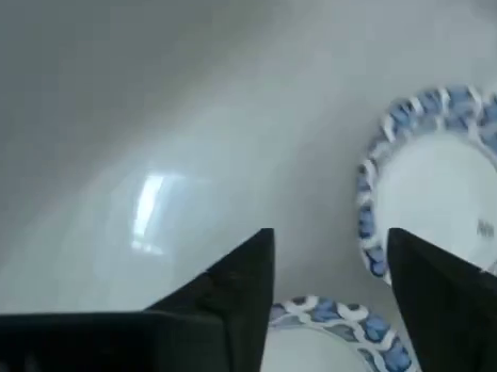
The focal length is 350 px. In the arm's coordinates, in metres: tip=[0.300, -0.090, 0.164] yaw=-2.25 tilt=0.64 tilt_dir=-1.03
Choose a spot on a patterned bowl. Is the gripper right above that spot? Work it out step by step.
Patterned bowl: at (468, 197)
Spot straight below the gripper: (263, 260)
Error right in the picture ≈ 0.171 m
Error up in the picture ≈ 0.052 m
Picture right, in the arm's axes = (cos(yaw), sin(yaw)) = (cos(-2.25), sin(-2.25)) = (-0.628, -0.778)
Picture up, in the arm's axes = (-sin(yaw), cos(yaw)) = (0.778, -0.628)
Move = error right · picture right + error up · picture up = 0.171 · (-0.628, -0.778) + 0.052 · (0.778, -0.628) = (-0.067, -0.166) m
Goal = tip + move = (0.300, -0.090) + (-0.067, -0.166) = (0.233, -0.256) m
Distance to move = √((-0.067)² + (-0.166)²) = 0.179 m
Lined up (within 0.02 m)? 0.179 ≥ 0.02, so no
